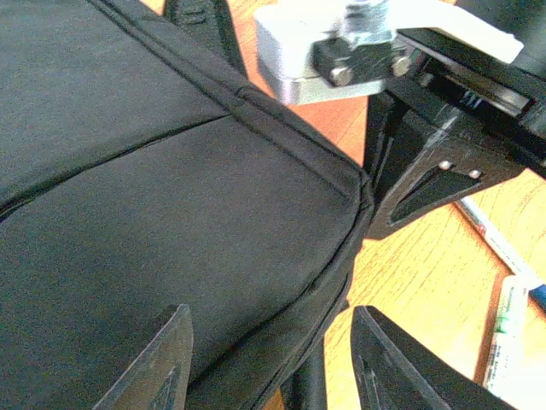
What depth does the camera see the spot at pixel x=173, y=280 at? [mm] A rough figure will do.
Approximately 145 millimeters
In three-dimensional space, how far apart are the spot at pixel x=372, y=198 and the spot at pixel x=173, y=280? [mm] A rough figure will do.
Approximately 101 millimeters
the spot at pixel x=483, y=355 or the spot at pixel x=372, y=198 nearer to camera
The spot at pixel x=372, y=198
what is distance between the spot at pixel x=379, y=90 and the spot at pixel x=525, y=214
[mm] A rough figure will do.
Approximately 220 millimeters
the depth at the spot at pixel x=379, y=90? [mm] A rough figure will do.
Approximately 113 millimeters
What's the z-distance of the spot at pixel x=150, y=45 from the camera? [mm] A rough figure will do.
Approximately 241 millimeters
Am I right that the spot at pixel x=173, y=380 is closer to the camera than the spot at pixel x=525, y=214, or not?
Yes
